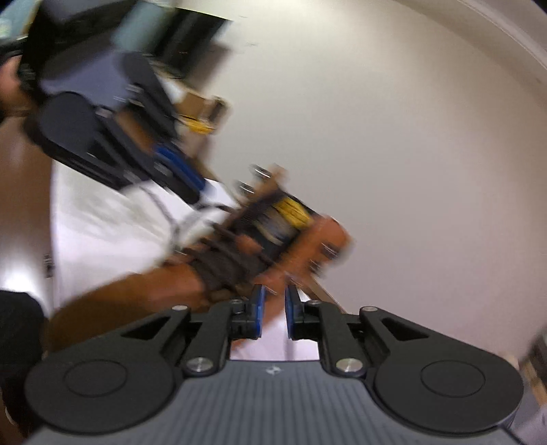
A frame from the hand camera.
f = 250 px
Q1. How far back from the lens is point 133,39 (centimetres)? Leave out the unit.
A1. 222.4

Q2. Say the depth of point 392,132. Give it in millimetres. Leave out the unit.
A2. 1449

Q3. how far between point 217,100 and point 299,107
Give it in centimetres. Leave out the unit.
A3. 85.9

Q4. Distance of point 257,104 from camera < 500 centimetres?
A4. Yes

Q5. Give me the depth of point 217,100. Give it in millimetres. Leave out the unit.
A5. 2122

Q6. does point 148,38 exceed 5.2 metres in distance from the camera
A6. No

